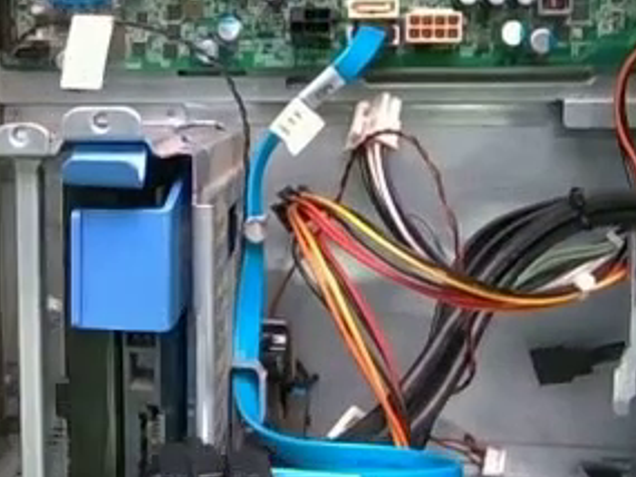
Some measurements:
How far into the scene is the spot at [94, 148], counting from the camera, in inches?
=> Estimated at 7in.
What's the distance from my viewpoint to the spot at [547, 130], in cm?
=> I'd estimate 33cm.
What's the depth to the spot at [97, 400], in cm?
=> Approximately 19cm.
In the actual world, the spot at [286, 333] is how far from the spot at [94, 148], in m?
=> Approximately 0.15m.
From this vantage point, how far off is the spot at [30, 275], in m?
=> The camera is 0.19m from the spot at [30, 275].
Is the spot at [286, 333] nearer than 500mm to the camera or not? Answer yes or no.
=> Yes.
